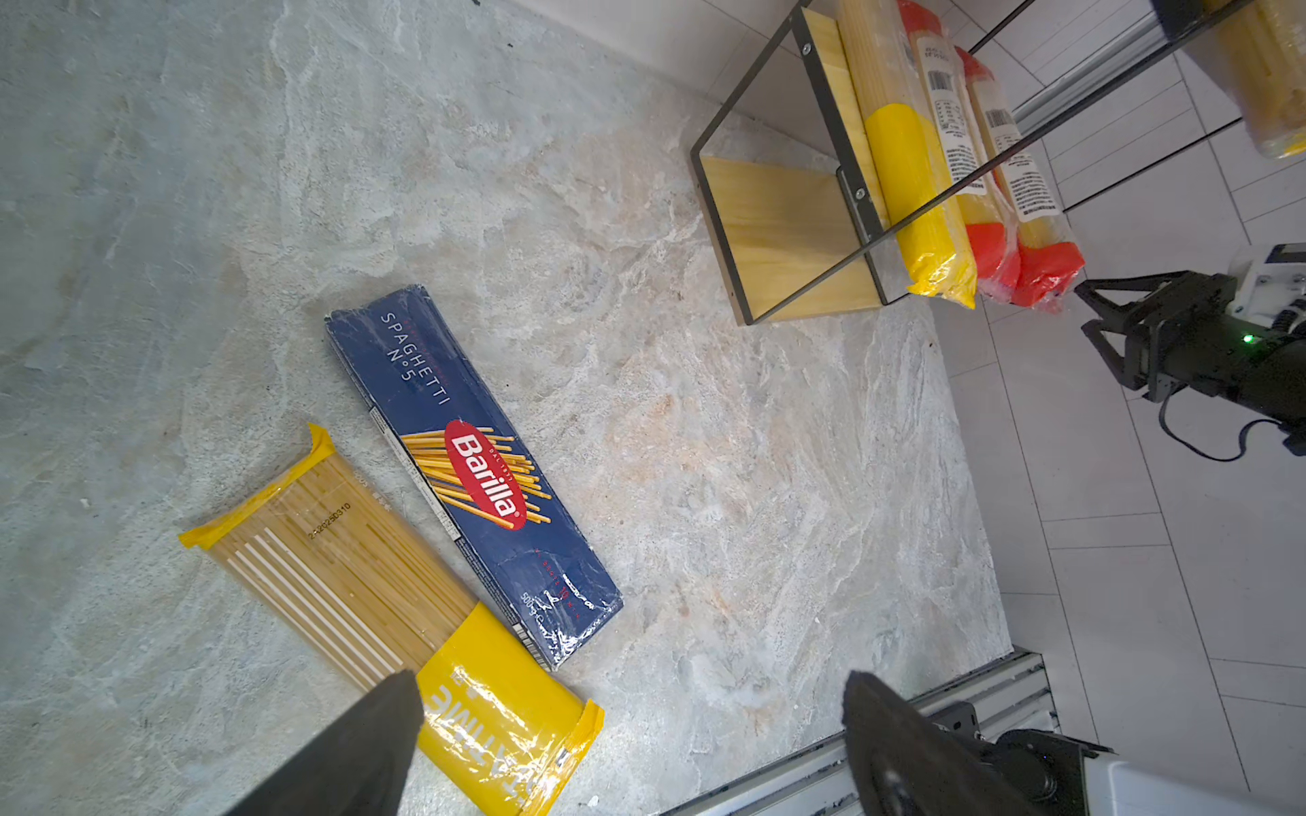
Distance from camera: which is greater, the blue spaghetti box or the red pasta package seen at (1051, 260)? the red pasta package
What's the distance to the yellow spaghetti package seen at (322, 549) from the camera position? 27.2 centimeters
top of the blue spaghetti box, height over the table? 3.6 centimeters
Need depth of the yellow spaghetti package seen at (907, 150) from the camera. 37.4 centimeters
